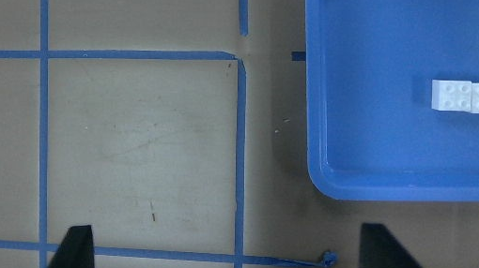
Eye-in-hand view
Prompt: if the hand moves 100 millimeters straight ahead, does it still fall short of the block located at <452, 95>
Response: Yes.

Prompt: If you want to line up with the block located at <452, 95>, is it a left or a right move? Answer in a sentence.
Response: To line up with the block located at <452, 95>, the gripper must shift right.

